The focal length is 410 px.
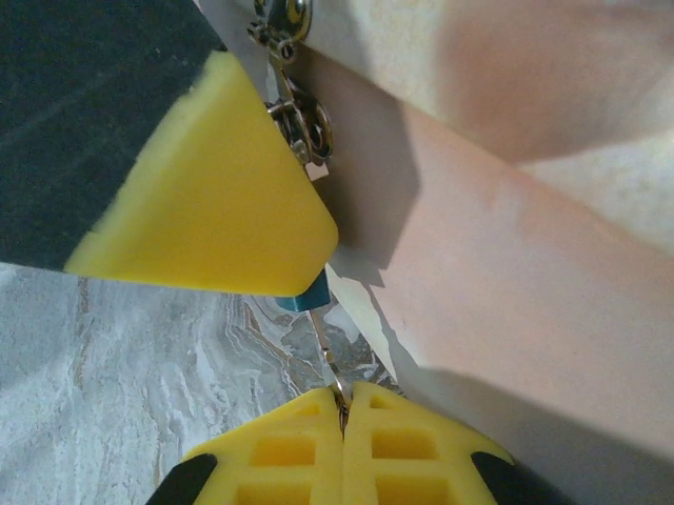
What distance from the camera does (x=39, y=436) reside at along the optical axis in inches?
8.90

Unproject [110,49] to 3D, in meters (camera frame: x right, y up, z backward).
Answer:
(-0.028, 0.025, -0.050)

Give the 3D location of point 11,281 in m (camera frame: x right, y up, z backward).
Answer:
(-0.259, -0.023, -0.322)

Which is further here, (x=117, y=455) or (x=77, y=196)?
(x=117, y=455)

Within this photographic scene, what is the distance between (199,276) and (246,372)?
15.0 centimetres

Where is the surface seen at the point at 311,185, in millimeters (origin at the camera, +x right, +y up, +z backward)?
(-5, 11, -70)

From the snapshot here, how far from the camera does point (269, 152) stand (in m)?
0.061

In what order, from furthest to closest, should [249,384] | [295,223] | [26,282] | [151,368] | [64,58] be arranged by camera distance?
[26,282]
[151,368]
[249,384]
[295,223]
[64,58]

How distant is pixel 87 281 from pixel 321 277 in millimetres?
263

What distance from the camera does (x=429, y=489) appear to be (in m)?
0.060

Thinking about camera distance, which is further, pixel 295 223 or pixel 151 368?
pixel 151 368

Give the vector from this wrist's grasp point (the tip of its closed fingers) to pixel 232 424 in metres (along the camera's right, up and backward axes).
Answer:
(-0.050, -0.043, -0.094)

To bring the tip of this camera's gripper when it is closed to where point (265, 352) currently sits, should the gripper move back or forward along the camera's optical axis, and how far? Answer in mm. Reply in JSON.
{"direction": "forward", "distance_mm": 107}

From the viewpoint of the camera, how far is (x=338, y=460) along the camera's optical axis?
0.063 metres

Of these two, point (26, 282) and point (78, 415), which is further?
point (26, 282)

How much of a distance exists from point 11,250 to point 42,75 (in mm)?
21

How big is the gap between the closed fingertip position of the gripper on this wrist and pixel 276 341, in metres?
0.113

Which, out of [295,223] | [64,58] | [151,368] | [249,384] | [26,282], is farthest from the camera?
[26,282]

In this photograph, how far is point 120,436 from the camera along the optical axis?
206 millimetres

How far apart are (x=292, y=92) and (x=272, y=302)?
0.497 ft

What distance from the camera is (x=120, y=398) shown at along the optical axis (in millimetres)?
219

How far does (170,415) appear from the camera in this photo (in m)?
0.202

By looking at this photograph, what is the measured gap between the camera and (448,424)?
7.2 cm

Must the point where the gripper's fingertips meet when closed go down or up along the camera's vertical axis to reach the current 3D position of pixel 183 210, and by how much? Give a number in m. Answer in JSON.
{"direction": "up", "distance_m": 0.041}

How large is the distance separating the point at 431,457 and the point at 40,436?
9.77 inches

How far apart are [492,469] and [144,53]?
74 mm

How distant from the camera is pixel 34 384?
249 millimetres
